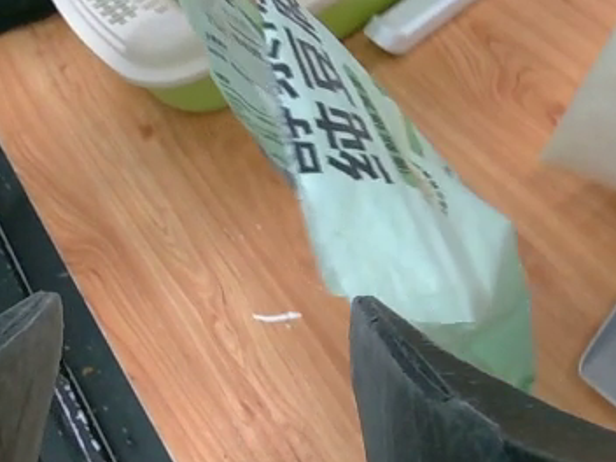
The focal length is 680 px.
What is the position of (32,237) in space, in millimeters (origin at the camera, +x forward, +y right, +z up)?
(546, -230, -5)

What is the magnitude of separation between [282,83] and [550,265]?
12.43 inches

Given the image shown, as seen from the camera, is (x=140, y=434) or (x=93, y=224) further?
(x=93, y=224)

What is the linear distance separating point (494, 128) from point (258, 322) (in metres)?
0.223

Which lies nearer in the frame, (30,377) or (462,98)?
(30,377)

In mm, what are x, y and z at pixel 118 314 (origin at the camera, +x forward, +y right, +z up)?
(494, -141, -62)

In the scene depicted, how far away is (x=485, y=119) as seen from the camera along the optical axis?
0.517 metres

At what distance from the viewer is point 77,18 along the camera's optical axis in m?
0.525

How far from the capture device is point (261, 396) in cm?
44.8

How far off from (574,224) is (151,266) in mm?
297

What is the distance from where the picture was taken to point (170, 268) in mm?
504

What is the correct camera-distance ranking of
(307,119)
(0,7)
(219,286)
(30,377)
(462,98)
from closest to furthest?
(30,377) < (307,119) < (219,286) < (462,98) < (0,7)

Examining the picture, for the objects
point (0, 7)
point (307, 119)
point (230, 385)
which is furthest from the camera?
point (0, 7)

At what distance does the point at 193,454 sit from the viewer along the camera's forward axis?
437mm

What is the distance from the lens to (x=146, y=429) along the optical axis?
462 millimetres

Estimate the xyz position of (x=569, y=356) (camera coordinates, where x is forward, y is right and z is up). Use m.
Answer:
(0.429, 0.156, -0.075)

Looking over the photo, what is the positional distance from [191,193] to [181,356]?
133 millimetres

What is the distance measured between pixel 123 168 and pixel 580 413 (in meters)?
0.377

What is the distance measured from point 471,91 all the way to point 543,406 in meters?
0.466

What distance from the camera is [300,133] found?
0.187 meters

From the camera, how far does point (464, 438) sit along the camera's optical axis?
3.10 inches

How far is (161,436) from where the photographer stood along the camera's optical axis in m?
0.446

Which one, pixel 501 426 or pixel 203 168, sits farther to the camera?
pixel 203 168
